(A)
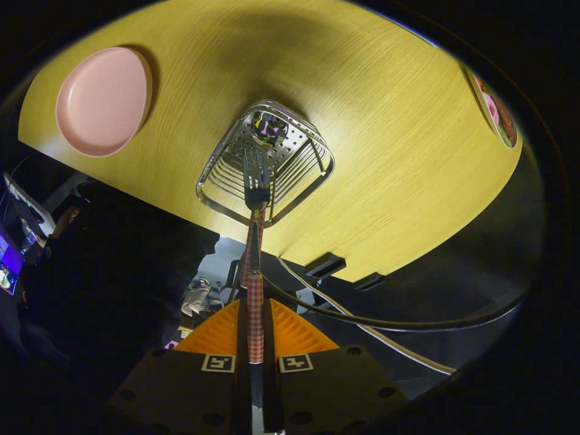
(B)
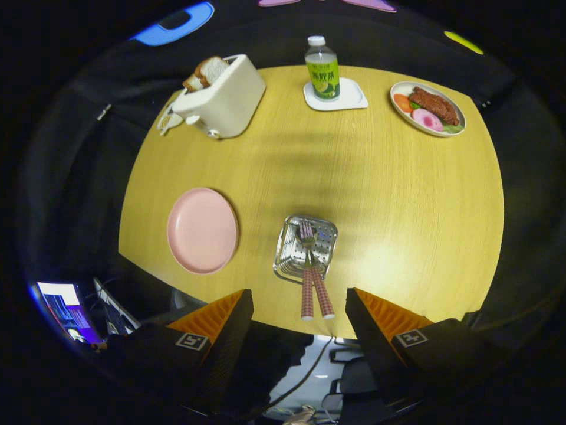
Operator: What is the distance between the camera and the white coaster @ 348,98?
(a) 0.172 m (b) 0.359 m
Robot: b
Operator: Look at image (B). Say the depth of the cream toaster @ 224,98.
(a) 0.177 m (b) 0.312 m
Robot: b
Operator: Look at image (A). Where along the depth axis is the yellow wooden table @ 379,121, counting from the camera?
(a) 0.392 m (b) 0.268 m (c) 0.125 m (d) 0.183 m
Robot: d
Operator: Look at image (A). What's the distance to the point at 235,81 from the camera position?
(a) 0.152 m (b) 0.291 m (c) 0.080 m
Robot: a
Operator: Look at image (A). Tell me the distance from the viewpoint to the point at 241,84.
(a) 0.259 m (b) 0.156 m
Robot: b
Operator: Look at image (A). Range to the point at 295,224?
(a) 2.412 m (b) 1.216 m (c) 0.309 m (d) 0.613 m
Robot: c
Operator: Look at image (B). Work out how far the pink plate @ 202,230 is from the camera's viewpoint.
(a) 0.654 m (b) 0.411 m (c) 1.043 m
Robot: b
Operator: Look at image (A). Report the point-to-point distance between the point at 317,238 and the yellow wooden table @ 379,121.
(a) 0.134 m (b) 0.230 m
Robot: b
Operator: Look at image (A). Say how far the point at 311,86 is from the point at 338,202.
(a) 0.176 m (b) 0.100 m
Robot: a
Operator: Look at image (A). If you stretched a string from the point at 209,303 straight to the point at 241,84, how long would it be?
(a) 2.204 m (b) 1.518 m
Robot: a
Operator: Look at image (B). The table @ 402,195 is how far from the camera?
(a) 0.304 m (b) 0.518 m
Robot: a
